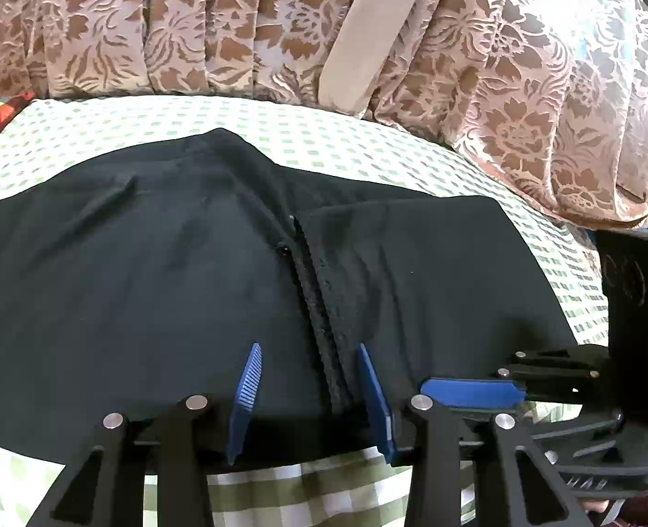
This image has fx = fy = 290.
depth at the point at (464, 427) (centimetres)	6.8
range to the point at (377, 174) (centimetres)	34.0
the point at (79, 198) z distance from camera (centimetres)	14.5
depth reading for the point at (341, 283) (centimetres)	16.0
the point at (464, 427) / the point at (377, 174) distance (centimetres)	31.5
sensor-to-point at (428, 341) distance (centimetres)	15.6
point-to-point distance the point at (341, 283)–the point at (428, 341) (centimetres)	6.2
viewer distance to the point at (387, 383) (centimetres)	9.1
